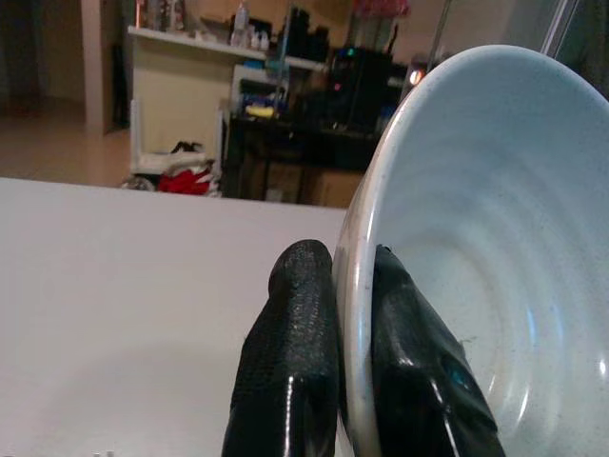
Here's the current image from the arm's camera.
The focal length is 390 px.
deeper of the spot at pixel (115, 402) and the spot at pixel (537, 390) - the spot at pixel (115, 402)
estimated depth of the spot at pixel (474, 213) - 0.14 metres
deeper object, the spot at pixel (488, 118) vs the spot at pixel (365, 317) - the spot at pixel (488, 118)
